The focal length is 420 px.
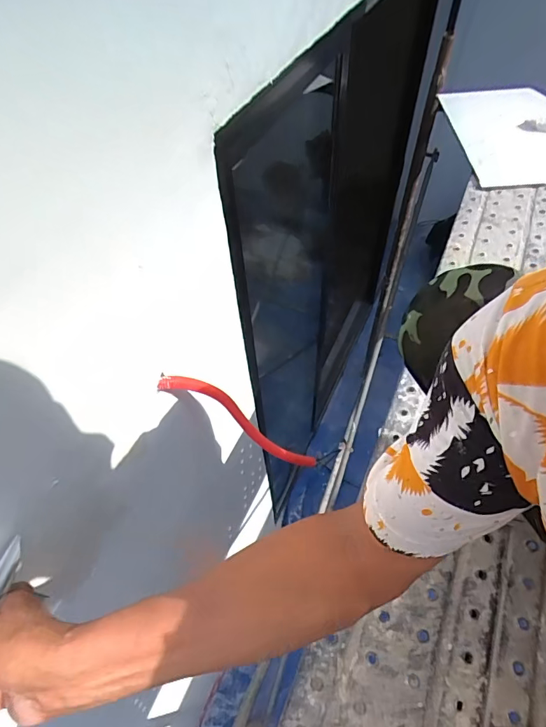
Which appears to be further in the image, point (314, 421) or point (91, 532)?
point (314, 421)

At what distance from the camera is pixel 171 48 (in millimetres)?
414

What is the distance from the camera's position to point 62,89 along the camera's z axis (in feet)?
1.744

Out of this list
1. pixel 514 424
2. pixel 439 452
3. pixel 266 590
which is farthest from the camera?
pixel 266 590

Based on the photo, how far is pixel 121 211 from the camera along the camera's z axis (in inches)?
28.57

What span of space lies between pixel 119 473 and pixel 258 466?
865 millimetres

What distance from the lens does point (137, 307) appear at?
0.906 metres

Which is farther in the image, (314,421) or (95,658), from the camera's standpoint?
(314,421)

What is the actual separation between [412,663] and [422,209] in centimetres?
205.7

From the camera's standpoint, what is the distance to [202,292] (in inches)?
34.64

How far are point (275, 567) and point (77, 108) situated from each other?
1.984 feet

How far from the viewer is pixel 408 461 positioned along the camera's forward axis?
0.312 m

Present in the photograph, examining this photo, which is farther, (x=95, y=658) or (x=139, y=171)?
(x=139, y=171)

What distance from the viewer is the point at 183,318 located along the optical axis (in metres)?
0.938

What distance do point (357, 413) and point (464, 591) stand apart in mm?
1150

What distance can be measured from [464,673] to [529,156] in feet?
4.851

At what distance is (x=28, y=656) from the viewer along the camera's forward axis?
290mm

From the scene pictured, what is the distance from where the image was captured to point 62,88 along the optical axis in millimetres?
531

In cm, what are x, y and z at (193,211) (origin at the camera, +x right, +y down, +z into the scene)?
(-13.0, -24.8, 69.0)

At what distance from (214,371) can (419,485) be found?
80.0 cm

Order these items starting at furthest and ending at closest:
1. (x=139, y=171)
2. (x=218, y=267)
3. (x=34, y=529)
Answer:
(x=218, y=267) → (x=139, y=171) → (x=34, y=529)

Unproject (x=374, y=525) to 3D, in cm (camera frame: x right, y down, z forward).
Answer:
(8.0, 12.8, 33.1)

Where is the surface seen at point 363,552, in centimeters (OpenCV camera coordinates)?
(7.5, 15.7, 35.1)
